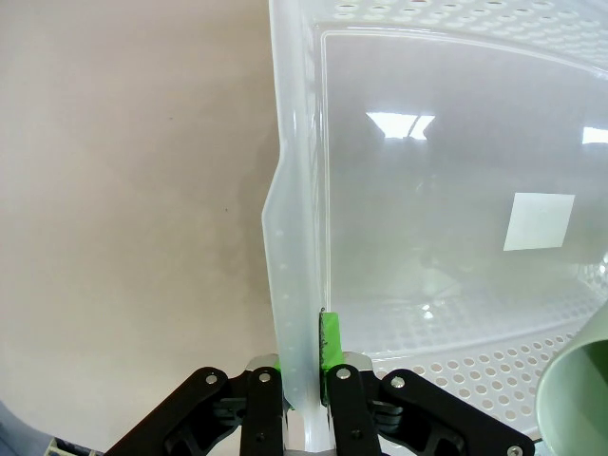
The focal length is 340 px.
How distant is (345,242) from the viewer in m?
0.179

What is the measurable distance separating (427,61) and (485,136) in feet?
0.161

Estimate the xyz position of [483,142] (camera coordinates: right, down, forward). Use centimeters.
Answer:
(9.2, -4.6, 15.6)

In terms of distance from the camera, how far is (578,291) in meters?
0.198

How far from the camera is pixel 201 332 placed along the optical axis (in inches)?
8.22

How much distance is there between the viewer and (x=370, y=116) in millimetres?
152

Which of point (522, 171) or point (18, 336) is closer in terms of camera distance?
point (522, 171)

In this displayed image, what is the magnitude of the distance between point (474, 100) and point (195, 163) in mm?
142

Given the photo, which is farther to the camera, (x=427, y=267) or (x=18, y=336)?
(x=18, y=336)

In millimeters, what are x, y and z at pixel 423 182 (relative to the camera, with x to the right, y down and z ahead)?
(60, -25, 165)

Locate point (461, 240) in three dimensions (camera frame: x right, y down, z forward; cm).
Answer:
(8.8, 0.4, 17.9)

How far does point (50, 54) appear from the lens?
0.130 m

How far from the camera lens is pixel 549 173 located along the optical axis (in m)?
0.162

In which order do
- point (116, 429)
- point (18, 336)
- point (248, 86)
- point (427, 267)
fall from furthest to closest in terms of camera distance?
point (116, 429) > point (18, 336) > point (427, 267) > point (248, 86)

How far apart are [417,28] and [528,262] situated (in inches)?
6.03

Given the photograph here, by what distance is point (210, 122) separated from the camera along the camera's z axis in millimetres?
151

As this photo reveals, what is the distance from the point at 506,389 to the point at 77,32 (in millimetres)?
321

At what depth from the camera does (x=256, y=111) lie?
5.87 inches

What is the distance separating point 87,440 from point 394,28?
484 mm

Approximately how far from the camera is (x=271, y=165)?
0.161 metres

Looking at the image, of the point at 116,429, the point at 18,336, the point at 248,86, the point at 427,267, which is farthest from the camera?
the point at 116,429

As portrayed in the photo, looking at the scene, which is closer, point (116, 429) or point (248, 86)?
point (248, 86)

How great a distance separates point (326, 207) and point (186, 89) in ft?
0.291
